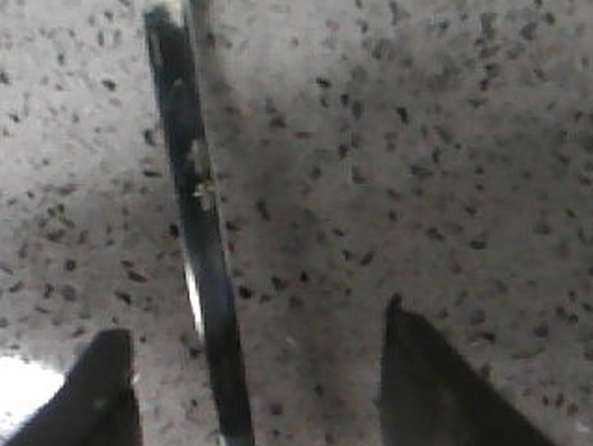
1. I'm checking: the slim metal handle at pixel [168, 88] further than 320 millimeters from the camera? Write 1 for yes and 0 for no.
0
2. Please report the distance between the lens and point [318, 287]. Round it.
15 centimeters
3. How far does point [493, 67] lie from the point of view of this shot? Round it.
14 centimeters
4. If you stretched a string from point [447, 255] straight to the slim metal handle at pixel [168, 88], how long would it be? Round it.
5 centimeters
